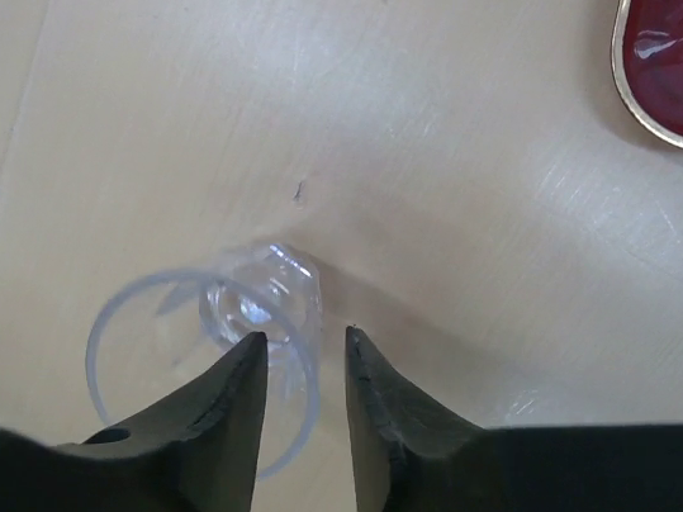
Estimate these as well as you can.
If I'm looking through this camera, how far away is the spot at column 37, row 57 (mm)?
214 mm
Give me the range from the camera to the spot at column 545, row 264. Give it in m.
0.170 m
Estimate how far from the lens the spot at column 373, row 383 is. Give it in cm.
9.9 cm
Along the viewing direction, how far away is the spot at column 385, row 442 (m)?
0.068 m
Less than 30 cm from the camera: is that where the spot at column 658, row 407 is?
yes
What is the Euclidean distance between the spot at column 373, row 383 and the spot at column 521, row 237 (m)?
0.095 m
